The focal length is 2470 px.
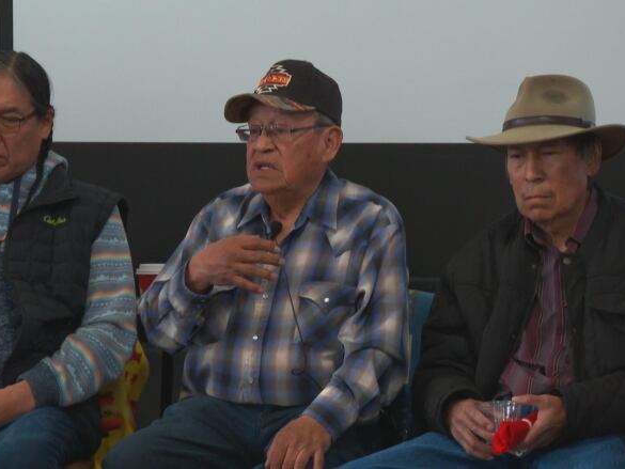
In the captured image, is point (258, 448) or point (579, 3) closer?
point (258, 448)

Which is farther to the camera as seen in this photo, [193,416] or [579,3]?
[579,3]

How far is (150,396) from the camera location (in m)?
7.72

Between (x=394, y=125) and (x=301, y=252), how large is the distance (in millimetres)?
1600

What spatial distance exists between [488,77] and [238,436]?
2012mm

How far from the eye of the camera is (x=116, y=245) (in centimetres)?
608

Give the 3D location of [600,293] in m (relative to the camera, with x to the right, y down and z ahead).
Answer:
(0.64, 0.13, 5.46)

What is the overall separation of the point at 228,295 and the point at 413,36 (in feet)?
5.57

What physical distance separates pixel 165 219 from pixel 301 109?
1.75 m

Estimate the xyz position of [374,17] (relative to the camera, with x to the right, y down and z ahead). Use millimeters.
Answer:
(188, -657, 7497)

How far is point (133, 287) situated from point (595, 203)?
3.78 feet

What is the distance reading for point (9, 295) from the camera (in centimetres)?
590

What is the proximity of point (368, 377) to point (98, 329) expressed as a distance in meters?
0.71

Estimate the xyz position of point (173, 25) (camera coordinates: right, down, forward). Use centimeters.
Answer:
(-43, -65, 768)

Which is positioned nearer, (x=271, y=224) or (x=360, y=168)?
(x=271, y=224)

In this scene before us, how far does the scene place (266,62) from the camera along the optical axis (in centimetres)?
757

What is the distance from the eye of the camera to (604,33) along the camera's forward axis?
7323 mm

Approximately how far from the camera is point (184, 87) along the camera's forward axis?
25.2 ft

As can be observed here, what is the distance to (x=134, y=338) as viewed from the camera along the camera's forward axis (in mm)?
5991

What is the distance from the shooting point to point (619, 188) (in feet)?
24.0

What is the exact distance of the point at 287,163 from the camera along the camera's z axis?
6.04 metres
